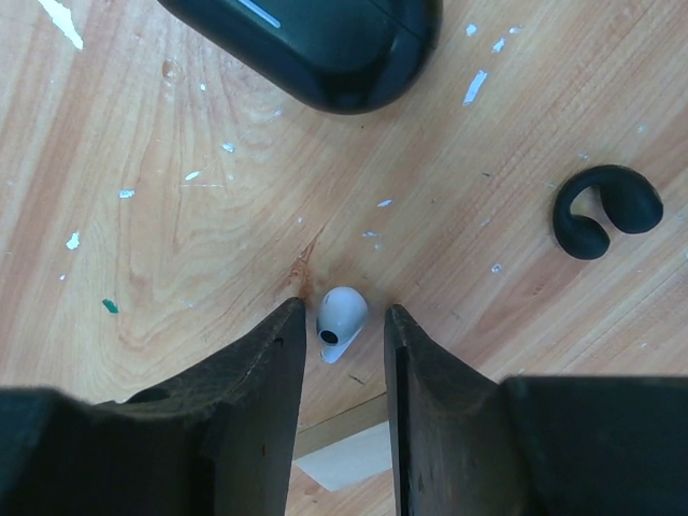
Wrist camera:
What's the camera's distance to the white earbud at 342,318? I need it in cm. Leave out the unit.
14

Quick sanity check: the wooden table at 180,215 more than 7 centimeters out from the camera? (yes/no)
Yes.

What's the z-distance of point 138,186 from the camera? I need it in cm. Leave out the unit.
13

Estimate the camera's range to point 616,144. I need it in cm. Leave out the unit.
12

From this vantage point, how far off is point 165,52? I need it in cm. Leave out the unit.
11

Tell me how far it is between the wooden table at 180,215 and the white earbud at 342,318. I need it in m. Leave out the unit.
0.06

